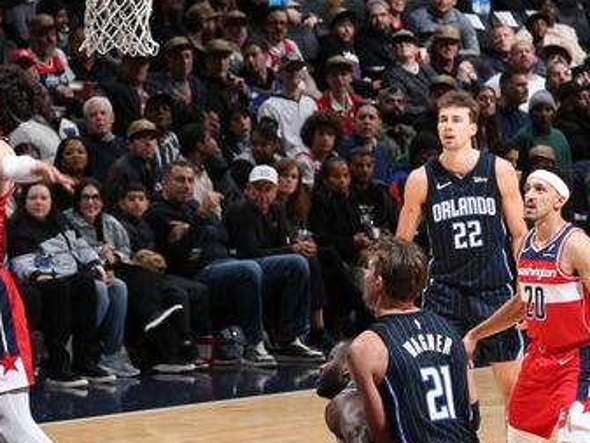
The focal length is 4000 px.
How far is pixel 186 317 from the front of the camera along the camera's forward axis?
89.5 ft

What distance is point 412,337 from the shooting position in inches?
493

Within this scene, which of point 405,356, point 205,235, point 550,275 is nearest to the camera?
point 405,356

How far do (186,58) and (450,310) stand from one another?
11.4 m

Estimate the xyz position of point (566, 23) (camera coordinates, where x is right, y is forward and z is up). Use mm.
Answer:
(2619, 38712, 1910)

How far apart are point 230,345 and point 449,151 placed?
9.64m

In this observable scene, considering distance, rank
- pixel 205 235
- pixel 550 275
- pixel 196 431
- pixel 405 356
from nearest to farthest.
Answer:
1. pixel 405 356
2. pixel 550 275
3. pixel 196 431
4. pixel 205 235

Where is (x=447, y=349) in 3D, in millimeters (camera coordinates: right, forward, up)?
(478, 12558, -401)

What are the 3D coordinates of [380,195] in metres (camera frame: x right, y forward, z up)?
(0.63, 29.48, 0.19)

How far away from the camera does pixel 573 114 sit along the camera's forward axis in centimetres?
3283

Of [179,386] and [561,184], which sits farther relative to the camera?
[179,386]

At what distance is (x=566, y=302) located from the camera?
1741 centimetres

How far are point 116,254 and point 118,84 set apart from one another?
113 inches

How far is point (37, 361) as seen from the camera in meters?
26.5

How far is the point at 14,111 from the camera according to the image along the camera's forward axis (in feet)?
50.1

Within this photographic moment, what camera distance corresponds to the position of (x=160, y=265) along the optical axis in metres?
27.4

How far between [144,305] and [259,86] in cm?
504

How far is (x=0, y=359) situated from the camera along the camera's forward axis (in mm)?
15249

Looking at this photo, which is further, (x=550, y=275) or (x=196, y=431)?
(x=196, y=431)

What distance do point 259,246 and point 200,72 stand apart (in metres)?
3.30

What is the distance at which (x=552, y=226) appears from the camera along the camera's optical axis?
17.6 metres

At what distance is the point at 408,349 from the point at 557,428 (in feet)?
16.3

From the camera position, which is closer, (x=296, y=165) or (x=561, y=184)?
(x=561, y=184)
